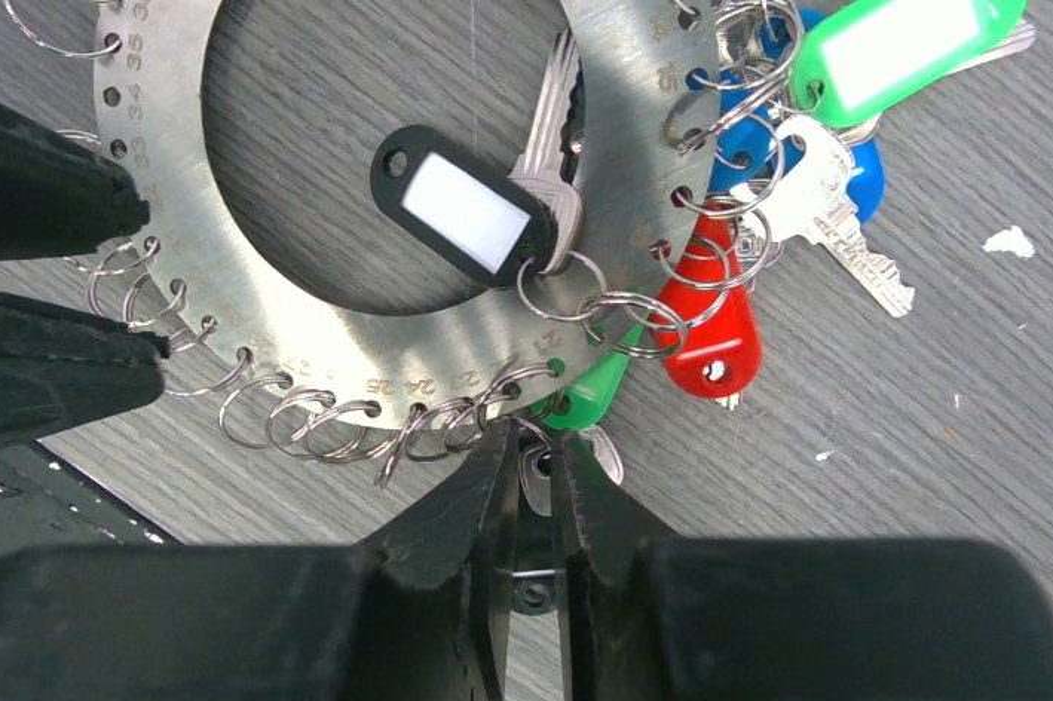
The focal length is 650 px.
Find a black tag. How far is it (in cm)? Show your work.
Location: (462, 208)
Edges: (432, 246), (490, 167)
Size in the image = √((490 − 432)² + (246 − 167)²) = 98 px
True size ≈ 2.1 cm
Distance = focal length × true size / size in the image = 650 × 2.1 / 98 = 13.9 cm
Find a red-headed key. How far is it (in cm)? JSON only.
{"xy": [712, 367], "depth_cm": 14.9}
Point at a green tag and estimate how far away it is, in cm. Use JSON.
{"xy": [887, 45], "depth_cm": 12.6}
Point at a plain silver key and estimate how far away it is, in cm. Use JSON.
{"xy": [536, 171], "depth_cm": 13.7}
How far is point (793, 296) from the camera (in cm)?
14.8
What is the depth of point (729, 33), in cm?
13.2
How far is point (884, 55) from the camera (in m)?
0.13
